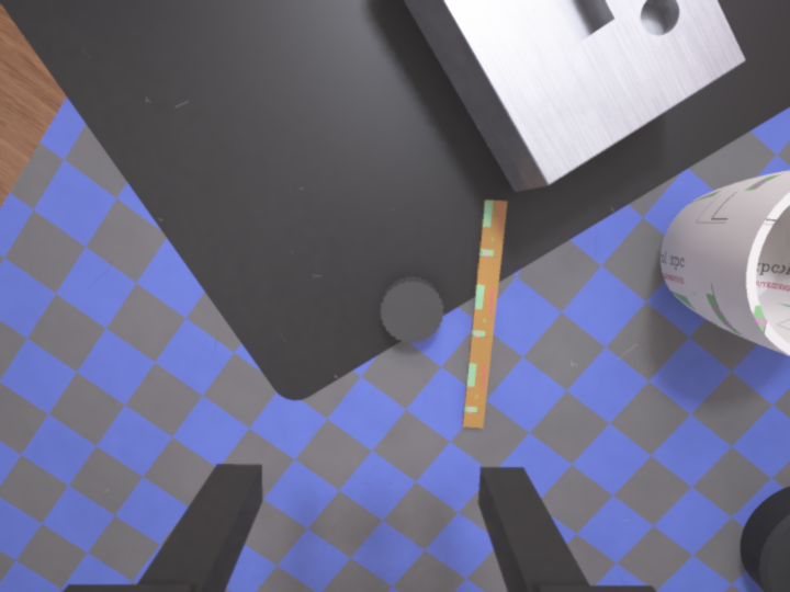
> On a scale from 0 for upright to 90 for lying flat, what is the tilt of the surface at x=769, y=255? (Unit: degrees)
90 degrees
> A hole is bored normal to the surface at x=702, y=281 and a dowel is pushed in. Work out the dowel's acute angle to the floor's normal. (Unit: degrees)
87 degrees
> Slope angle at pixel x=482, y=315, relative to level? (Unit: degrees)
0 degrees
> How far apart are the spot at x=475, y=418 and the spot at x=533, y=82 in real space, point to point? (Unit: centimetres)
19.8 cm
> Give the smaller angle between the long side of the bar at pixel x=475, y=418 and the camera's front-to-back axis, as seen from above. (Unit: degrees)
0 degrees
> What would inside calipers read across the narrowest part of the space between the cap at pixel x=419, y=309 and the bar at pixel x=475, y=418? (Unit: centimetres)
2.1 cm
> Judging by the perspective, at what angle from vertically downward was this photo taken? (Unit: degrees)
10 degrees
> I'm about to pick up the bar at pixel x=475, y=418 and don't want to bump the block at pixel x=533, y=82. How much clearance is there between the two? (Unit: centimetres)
0.8 cm
